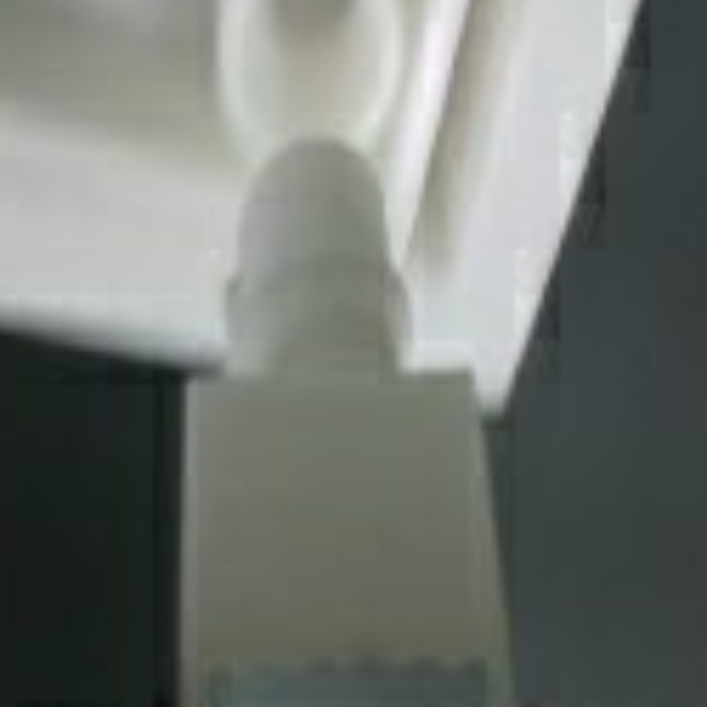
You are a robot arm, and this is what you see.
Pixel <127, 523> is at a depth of twenty-four centimetres.
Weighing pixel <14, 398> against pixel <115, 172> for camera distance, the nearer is pixel <115, 172>.
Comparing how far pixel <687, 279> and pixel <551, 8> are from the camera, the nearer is pixel <551, 8>.
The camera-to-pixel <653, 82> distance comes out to twenty centimetres.
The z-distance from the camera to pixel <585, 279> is twenty-two centimetres.
